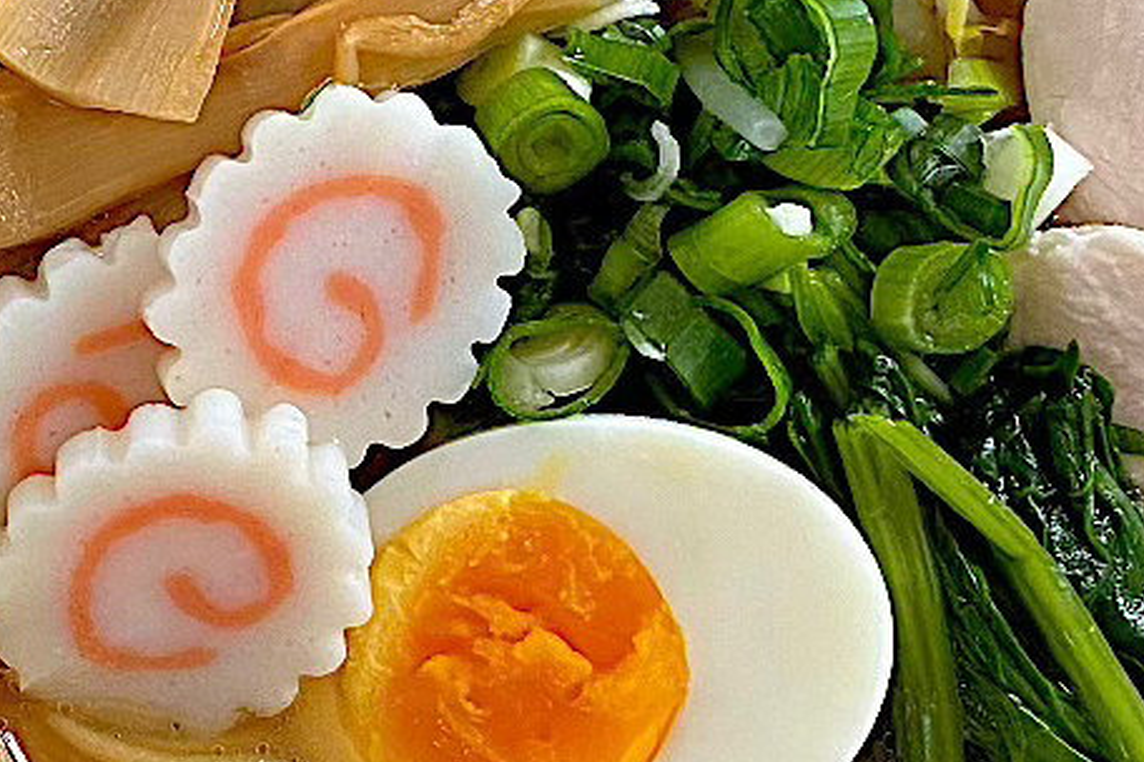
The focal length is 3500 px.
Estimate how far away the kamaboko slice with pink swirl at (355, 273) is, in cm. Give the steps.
Endpoints: (427, 106), (312, 439)
Actual size ≈ 3.3 cm
Apparent size = √((427 - 312)² + (439 - 106)²) = 352 px
Depth = focal length × actual size / apparent size = 3500 × 3.3 / 352 = 32.8 cm
